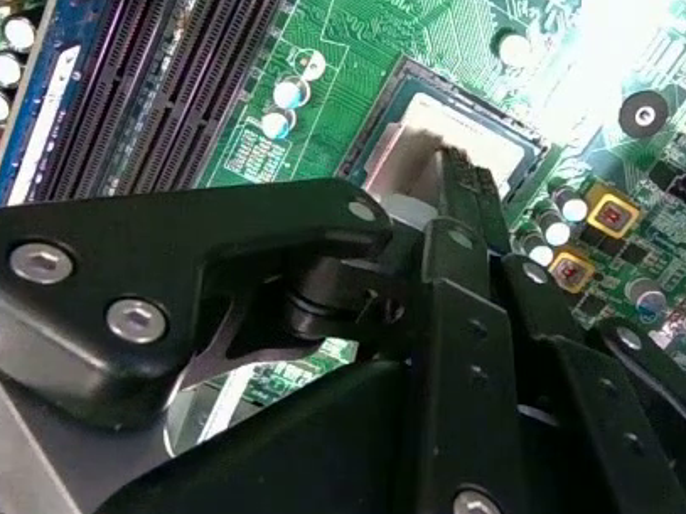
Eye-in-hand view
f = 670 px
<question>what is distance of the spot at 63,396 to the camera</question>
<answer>2.8 in.</answer>
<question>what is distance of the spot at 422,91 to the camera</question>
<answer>6.1 in.</answer>
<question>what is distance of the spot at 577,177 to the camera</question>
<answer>6.5 in.</answer>
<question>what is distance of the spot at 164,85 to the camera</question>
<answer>6.1 in.</answer>
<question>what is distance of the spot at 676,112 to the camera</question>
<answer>6.1 in.</answer>
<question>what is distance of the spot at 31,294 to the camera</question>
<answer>2.8 in.</answer>
